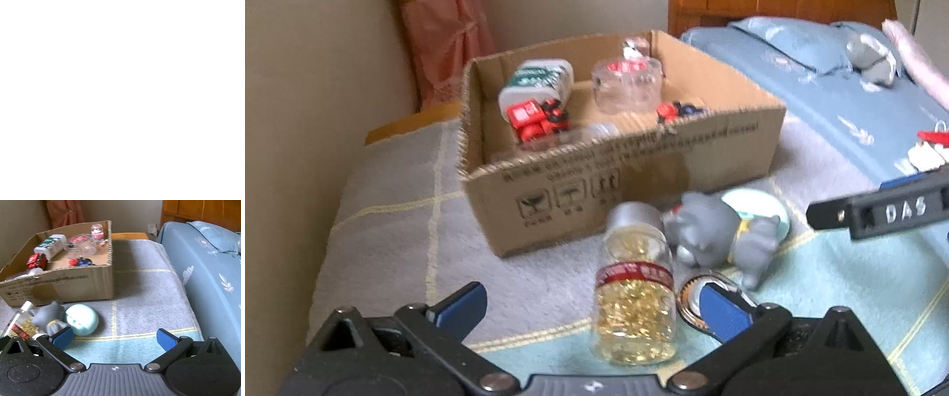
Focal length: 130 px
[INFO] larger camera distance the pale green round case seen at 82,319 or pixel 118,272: pixel 118,272
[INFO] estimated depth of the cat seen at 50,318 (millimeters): 169
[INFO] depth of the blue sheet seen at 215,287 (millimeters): 422
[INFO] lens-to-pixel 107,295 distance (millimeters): 223
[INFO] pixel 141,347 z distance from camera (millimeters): 182
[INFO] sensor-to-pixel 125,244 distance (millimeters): 368
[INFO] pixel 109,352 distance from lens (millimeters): 178
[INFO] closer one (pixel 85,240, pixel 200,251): pixel 85,240
